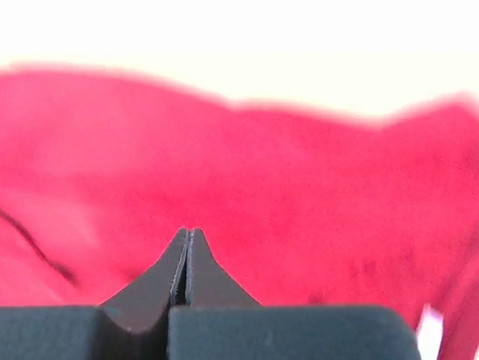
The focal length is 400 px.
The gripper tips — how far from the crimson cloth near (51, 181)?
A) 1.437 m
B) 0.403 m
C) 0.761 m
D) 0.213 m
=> D
